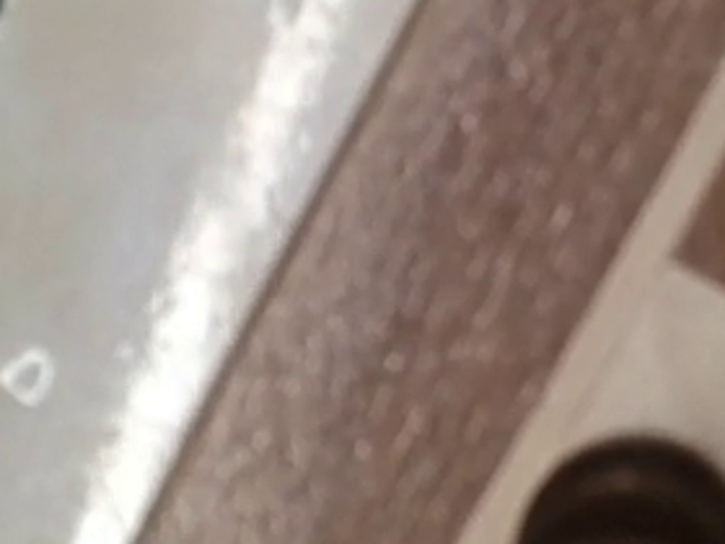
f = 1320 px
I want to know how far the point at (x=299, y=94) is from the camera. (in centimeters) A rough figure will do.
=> roughly 12 centimeters
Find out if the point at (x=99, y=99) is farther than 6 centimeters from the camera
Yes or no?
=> yes
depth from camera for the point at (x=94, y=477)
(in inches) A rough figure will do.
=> roughly 5 inches
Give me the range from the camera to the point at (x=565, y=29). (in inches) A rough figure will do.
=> roughly 4 inches
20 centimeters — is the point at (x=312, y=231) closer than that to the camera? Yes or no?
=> yes
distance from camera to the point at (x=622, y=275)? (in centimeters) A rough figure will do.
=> roughly 9 centimeters
